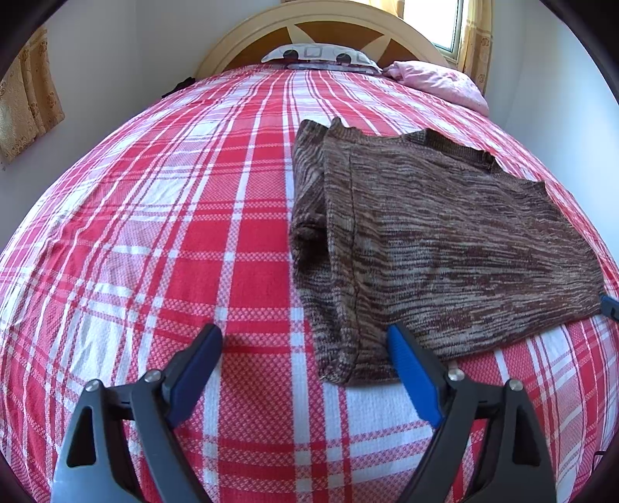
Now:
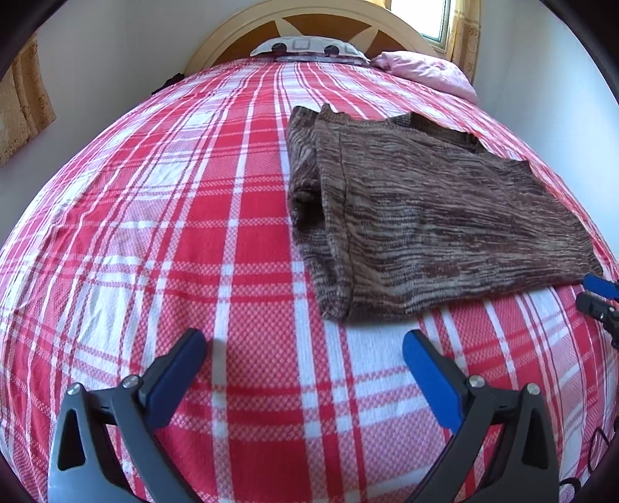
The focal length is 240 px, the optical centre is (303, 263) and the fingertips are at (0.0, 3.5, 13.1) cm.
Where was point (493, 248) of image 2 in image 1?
[509, 290]
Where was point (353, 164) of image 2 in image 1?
[363, 191]
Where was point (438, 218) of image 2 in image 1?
[453, 260]
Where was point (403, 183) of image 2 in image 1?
[418, 216]
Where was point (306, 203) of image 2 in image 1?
[309, 241]
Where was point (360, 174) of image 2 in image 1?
[371, 206]
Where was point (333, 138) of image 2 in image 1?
[342, 159]
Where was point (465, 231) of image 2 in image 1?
[481, 272]
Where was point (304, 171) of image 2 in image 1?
[309, 199]
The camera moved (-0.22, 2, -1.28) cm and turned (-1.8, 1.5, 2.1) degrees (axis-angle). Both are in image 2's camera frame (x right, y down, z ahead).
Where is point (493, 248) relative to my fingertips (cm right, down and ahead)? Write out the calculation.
Match in image 1: (509, 290)
Lens distortion: too large to triangulate
Depth: about 13.9 cm
Right of the camera: about 14.5 cm
Down from the camera: about -1.1 cm
Offset = (right, down, depth) - fingertips = (14.5, -1.1, 13.9) - (0.0, 3.5, 13.1) = (14.5, -4.6, 0.8) cm
Between the fingers? no
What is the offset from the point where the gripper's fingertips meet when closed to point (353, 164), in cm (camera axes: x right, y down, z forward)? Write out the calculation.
Match in image 1: (363, 191)
Lens distortion: too large to triangulate
Depth: about 16.6 cm
Right of the camera: about 3.8 cm
Down from the camera: about -7.5 cm
Offset = (right, down, depth) - fingertips = (3.8, -7.5, 16.6) - (0.0, 3.5, 13.1) = (3.8, -11.0, 3.5) cm
Between the fingers? no
